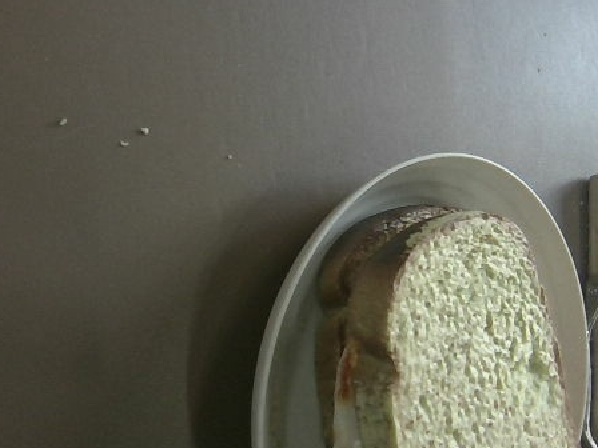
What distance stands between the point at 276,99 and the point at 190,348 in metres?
0.086

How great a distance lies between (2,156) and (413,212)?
13.3 cm

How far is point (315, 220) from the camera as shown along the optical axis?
8.50 inches

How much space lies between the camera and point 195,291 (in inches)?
7.59

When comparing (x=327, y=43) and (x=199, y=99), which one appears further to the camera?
(x=327, y=43)

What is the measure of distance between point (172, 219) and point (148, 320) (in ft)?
0.102

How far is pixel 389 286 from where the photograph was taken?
0.194m

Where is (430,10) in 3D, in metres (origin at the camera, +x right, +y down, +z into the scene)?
(0.052, -0.085, 0.244)

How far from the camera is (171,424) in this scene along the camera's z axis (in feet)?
0.620

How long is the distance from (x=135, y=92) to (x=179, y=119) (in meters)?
0.015

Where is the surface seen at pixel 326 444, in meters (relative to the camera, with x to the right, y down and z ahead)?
(0.009, 0.073, 0.208)

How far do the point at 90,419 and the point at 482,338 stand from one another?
129mm

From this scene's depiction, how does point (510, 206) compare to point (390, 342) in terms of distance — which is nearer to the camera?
point (390, 342)

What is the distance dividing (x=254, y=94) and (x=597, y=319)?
21.7 cm

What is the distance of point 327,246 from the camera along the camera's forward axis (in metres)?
0.212

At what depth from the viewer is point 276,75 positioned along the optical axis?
0.207 meters

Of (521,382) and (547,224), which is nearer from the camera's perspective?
(521,382)

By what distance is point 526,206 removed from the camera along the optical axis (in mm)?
256

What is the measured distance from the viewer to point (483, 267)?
220 millimetres

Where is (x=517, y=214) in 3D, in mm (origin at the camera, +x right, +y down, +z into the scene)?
(89, -4, 256)

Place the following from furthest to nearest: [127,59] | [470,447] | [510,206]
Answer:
[510,206]
[470,447]
[127,59]

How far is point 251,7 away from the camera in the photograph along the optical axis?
0.202 metres

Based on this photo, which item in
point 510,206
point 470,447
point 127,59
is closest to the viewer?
point 127,59
